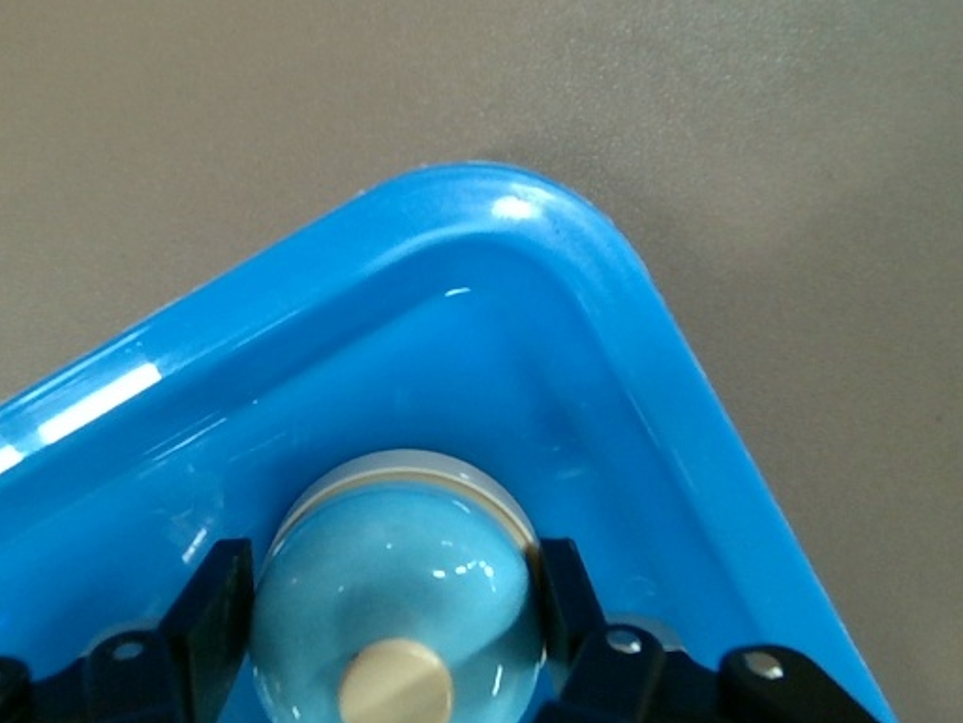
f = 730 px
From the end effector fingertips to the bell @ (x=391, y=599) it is 3.9 centimeters.
